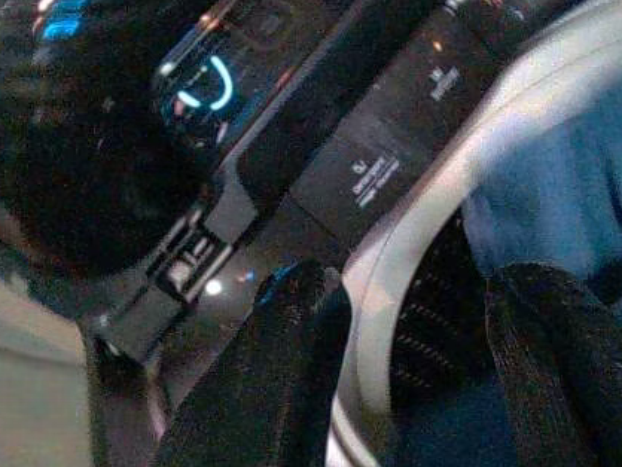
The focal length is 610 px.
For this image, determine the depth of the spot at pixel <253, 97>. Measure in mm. Its depth is about 383 mm.
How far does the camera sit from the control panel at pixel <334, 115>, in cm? About 39.7 cm from the camera.
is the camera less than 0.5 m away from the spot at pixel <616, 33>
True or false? true
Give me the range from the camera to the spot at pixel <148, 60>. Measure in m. It's roughly 0.407 m from the lens.
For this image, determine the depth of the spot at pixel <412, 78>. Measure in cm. Around 39.5 cm.
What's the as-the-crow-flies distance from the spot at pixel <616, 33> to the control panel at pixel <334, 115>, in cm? I'd say 17.8 cm.
